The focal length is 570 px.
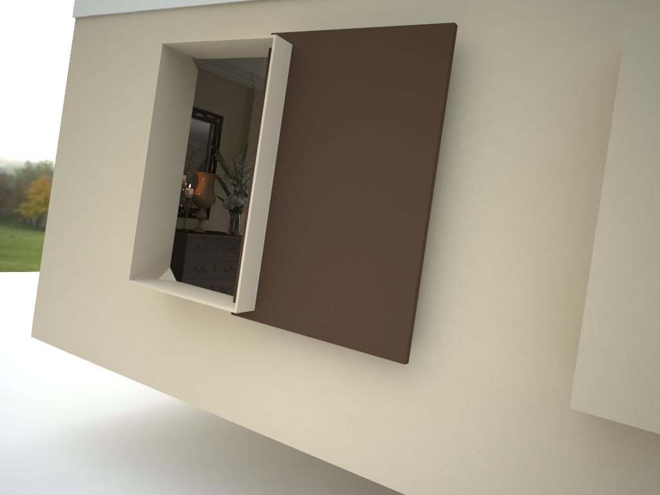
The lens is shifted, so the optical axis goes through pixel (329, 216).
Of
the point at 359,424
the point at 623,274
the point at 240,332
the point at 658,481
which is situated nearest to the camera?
the point at 623,274

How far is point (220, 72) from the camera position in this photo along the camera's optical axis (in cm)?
530

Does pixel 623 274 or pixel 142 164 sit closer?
pixel 623 274

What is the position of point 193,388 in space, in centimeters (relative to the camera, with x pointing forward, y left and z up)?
(324, 77, -97)

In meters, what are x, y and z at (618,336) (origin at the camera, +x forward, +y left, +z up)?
(1.89, -0.95, -0.39)

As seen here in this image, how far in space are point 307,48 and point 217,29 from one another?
0.79m

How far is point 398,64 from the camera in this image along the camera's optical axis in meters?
2.55

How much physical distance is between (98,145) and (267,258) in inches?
67.8

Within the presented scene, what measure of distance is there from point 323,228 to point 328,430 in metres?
0.98

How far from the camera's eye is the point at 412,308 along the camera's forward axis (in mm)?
2438

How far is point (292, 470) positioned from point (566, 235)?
114 inches

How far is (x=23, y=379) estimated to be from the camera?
17.1 feet

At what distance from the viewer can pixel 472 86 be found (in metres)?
2.50

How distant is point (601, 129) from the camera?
2216 millimetres

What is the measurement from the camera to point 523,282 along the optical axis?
2331 millimetres

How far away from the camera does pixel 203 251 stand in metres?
4.84

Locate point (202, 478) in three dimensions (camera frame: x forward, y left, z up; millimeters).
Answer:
(3873, 868, -1775)

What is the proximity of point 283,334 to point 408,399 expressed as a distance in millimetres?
740

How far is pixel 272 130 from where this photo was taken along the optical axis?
9.28ft

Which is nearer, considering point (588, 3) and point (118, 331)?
point (588, 3)

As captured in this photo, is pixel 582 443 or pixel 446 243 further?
pixel 446 243

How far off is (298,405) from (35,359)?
4.13 metres

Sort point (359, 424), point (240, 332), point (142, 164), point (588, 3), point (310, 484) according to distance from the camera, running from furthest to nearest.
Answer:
point (310, 484) > point (142, 164) > point (240, 332) > point (359, 424) > point (588, 3)
